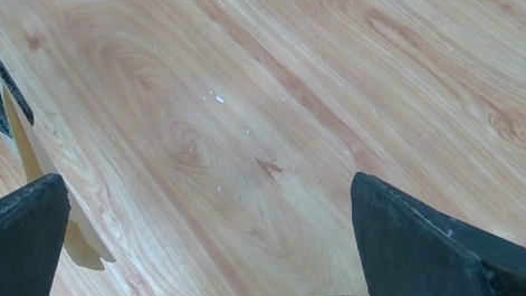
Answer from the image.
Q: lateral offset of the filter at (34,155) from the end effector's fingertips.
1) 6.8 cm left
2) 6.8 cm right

1

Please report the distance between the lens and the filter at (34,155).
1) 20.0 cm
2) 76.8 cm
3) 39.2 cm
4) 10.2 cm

1

